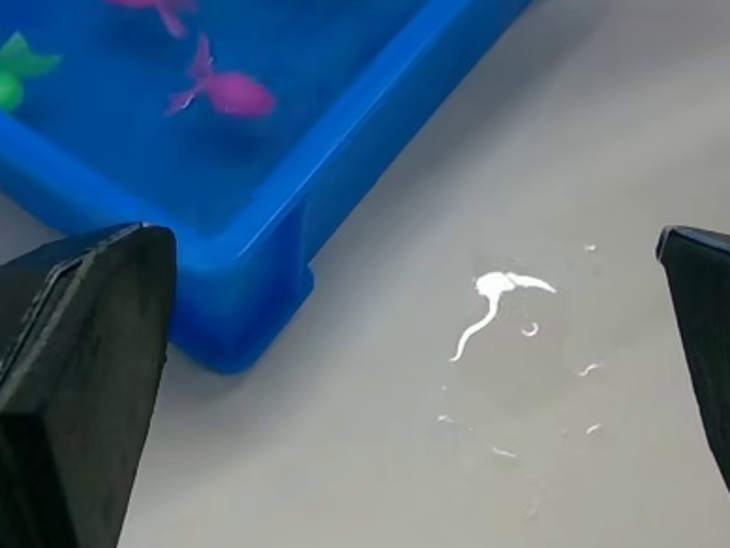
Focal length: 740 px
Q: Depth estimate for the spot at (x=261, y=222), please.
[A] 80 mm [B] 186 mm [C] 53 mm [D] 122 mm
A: B
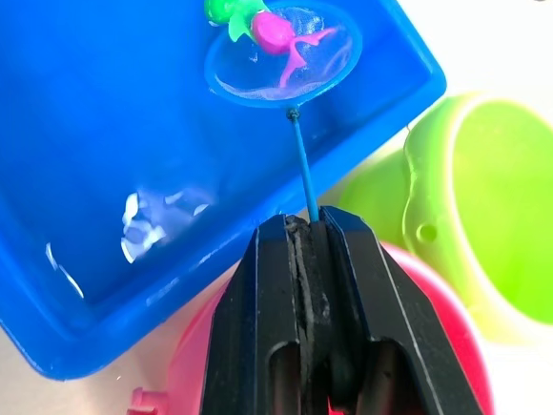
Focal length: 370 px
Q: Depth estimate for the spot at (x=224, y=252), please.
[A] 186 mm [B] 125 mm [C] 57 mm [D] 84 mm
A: B
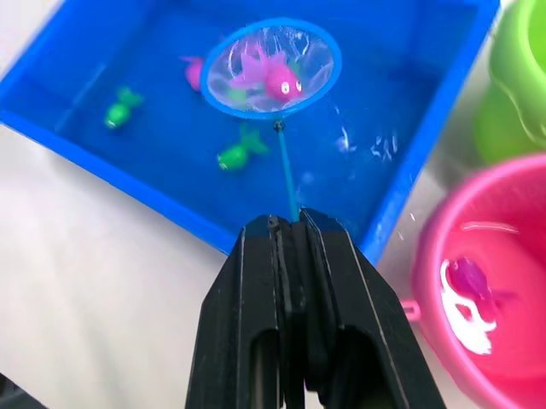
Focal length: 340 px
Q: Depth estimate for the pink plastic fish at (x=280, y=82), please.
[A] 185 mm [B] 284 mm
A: A
